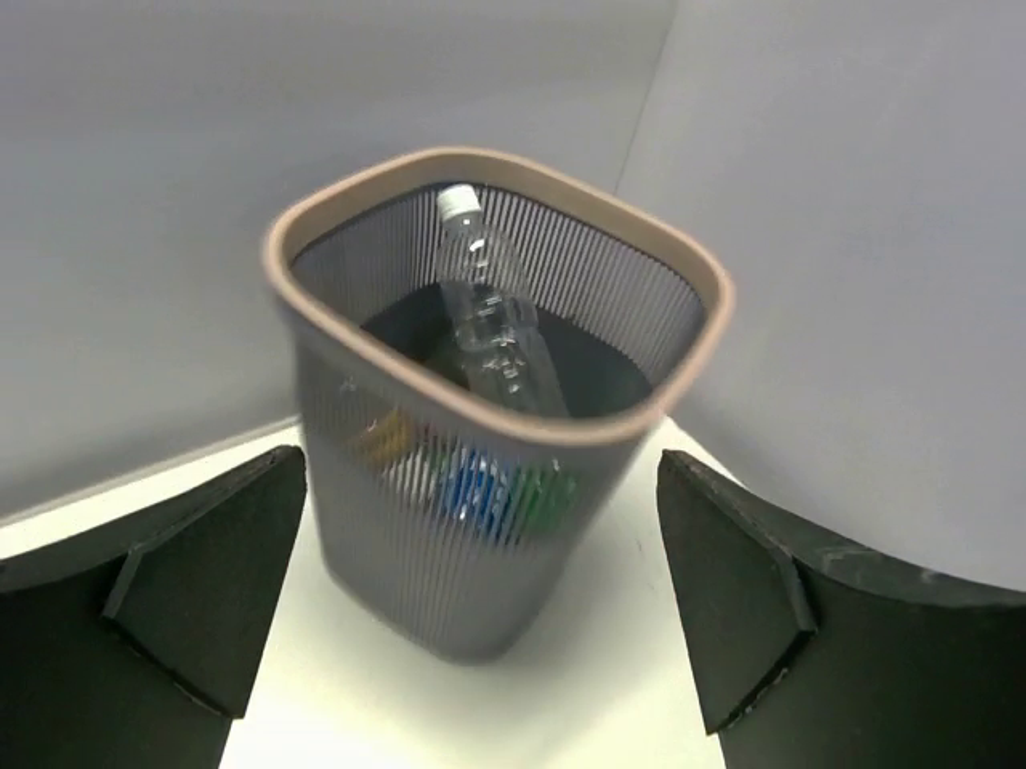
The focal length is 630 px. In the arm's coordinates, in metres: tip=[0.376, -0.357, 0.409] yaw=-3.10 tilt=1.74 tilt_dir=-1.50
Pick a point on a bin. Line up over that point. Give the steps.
Bin: at (420, 598)
Spot straight below the gripper: below the image
Error right in the image ≈ 0.005 m
Error up in the image ≈ 0.139 m
Image right, in the arm's axes = (cos(yaw), sin(yaw)) = (cos(-3.10), sin(-3.10)) = (-0.999, -0.042)
Image up, in the arm's axes = (-sin(yaw), cos(yaw)) = (0.042, -0.999)
Move = error right × image right + error up × image up = 0.005 × (-0.999, -0.042) + 0.139 × (0.042, -0.999) = (0.001, -0.139) m
Goal = tip + move = (0.376, -0.357) + (0.001, -0.139) = (0.377, -0.496) m
Length of the move = √(0.001² + (-0.139)²) = 0.139 m
Lined up to begin with (within 0.02 m)? 0.139 ≥ 0.02, so no
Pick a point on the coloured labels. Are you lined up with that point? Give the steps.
Coloured labels: at (478, 492)
Spot straight below the gripper: below the image
Error right in the image ≈ 0.021 m
Error up in the image ≈ 0.111 m
Image right, in the arm's axes = (cos(yaw), sin(yaw)) = (cos(-3.10), sin(-3.10)) = (-0.999, -0.042)
Image up, in the arm's axes = (-sin(yaw), cos(yaw)) = (0.042, -0.999)
Move = error right × image right + error up × image up = 0.021 × (-0.999, -0.042) + 0.111 × (0.042, -0.999) = (-0.016, -0.112) m
Goal = tip + move = (0.376, -0.357) + (-0.016, -0.112) = (0.360, -0.469) m
Length of the move = √((-0.016)² + (-0.112)²) = 0.113 m
Lined up (within 0.02 m)? 0.113 ≥ 0.02, so no
